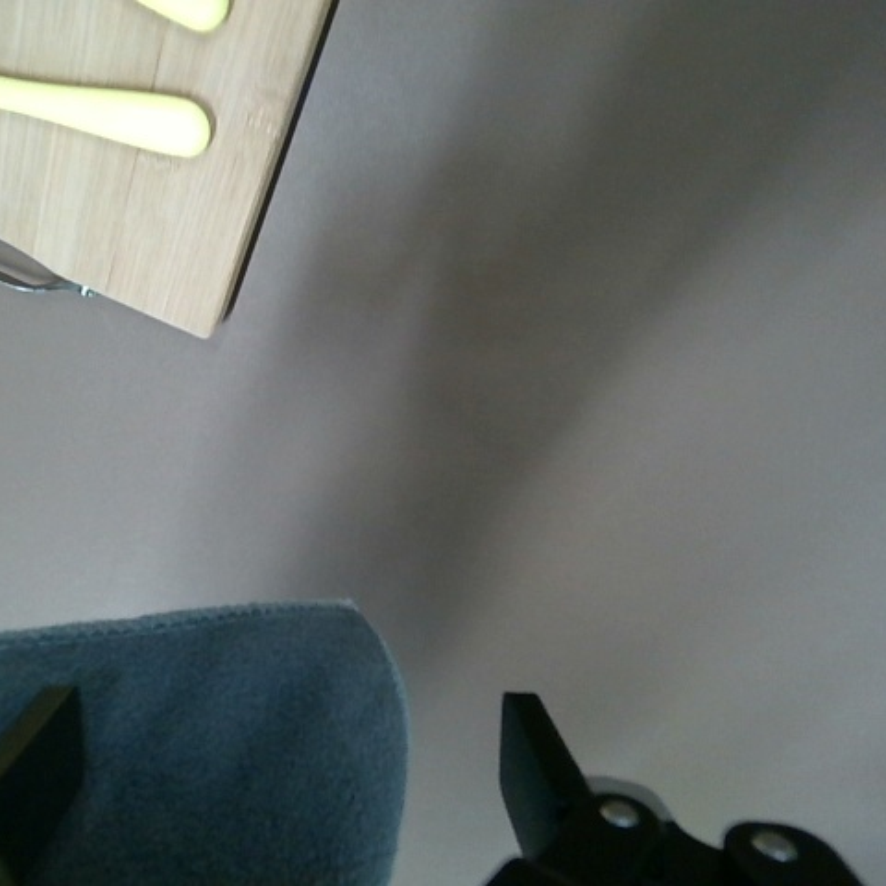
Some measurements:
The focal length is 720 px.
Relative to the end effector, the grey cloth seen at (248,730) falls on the left.
